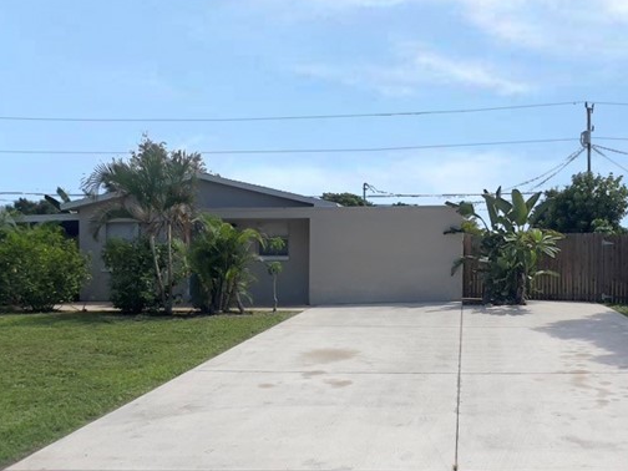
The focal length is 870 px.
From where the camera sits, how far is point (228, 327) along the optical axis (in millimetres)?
16121

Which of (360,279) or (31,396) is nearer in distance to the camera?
(31,396)

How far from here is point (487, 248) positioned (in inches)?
774

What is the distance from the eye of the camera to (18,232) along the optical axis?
20932 millimetres

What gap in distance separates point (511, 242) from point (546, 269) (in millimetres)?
2033

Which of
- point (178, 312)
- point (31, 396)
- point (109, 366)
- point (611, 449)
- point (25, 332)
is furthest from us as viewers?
point (178, 312)

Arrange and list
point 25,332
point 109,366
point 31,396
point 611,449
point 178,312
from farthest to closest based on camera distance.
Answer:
point 178,312
point 25,332
point 109,366
point 31,396
point 611,449

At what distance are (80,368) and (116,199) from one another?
9.30m

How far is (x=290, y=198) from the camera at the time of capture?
74.1ft

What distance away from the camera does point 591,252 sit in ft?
67.7

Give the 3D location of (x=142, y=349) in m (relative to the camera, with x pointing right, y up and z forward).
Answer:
(-2.60, -1.76, 13.78)

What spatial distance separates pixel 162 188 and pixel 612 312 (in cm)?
967

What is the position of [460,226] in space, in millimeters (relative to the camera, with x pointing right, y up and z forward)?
(3464, 222, 20242)

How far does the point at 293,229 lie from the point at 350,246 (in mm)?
2209

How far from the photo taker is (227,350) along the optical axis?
13.4 metres

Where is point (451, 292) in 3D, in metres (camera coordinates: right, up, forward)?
(3.29, -1.36, 20.45)

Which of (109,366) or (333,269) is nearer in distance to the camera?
(109,366)

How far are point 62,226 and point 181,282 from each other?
6.55 metres

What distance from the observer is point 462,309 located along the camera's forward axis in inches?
726

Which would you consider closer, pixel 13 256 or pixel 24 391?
pixel 24 391

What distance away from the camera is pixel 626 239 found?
20544 millimetres

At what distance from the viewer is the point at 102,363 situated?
12659mm

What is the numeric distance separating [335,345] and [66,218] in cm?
1361
